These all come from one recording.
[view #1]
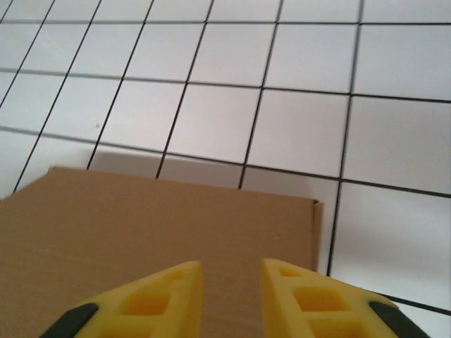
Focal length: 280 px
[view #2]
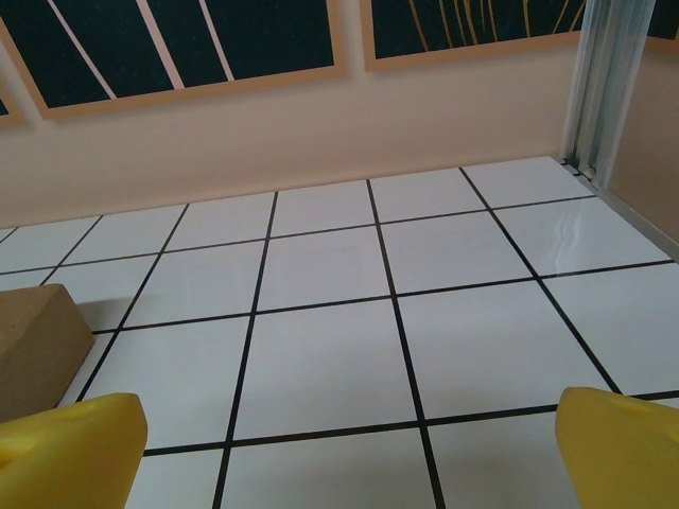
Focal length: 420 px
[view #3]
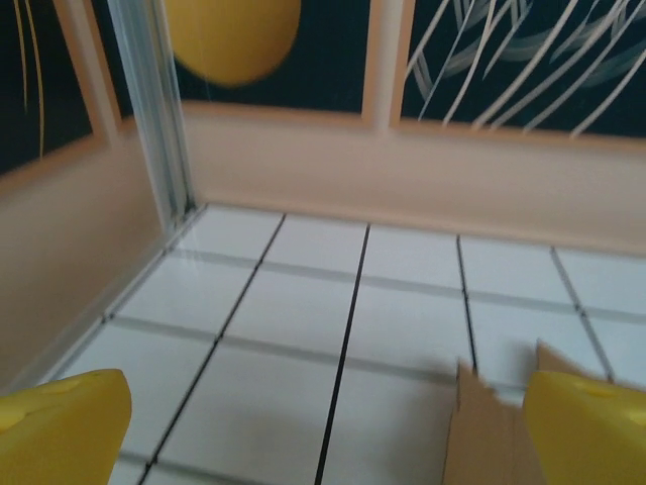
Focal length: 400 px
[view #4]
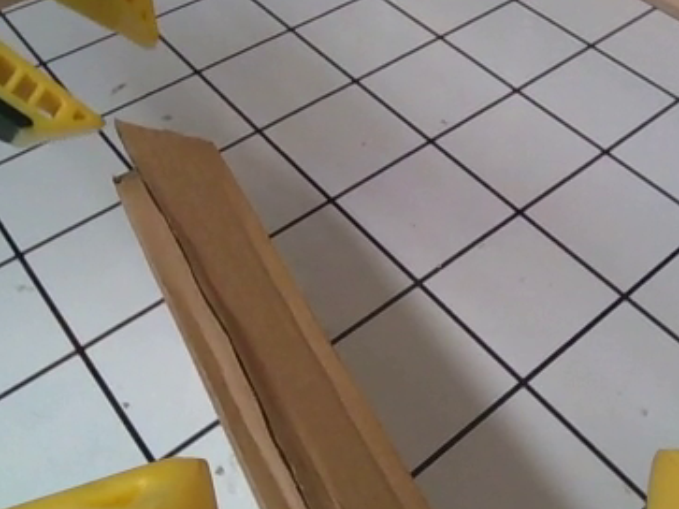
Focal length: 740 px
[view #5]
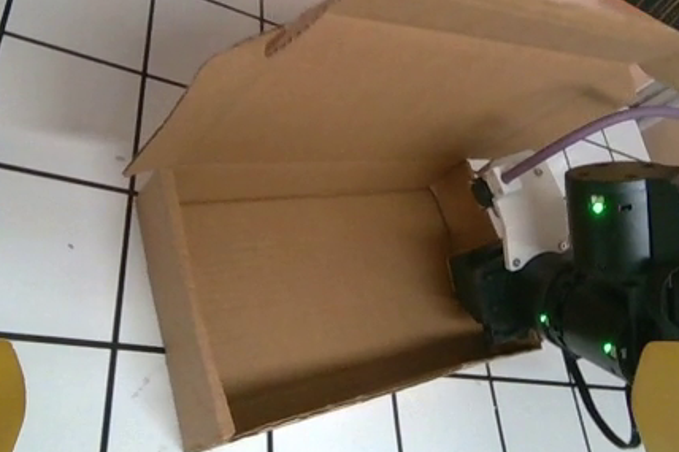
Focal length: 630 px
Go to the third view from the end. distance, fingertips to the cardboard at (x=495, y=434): 20.8 cm
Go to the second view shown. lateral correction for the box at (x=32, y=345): 17.7 cm to the left
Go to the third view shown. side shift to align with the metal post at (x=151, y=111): 19.6 cm to the left
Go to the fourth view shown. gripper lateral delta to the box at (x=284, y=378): 5.0 cm to the left
